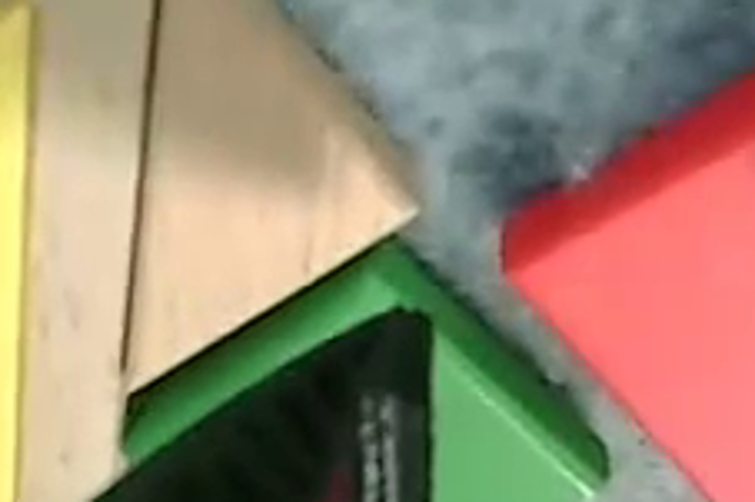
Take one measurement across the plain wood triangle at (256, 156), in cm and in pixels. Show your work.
True span ≈ 2.2 cm
Endpoints: (148, 146), (403, 170)
Span in pixels = √((403 − 148)² + (170 − 146)²) = 256 px
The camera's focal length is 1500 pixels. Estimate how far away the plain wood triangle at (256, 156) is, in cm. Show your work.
Distance from the camera = focal length × true span / span in pixels = 1500 × 2.2 / 256 = 12.9 cm
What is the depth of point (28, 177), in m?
0.132
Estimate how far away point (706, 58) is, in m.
0.134
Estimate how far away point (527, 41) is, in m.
0.134
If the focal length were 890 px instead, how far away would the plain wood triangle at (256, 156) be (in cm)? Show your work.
Distance from the camera = focal length × true span / span in pixels = 890 × 2.2 / 256 = 7.6 cm
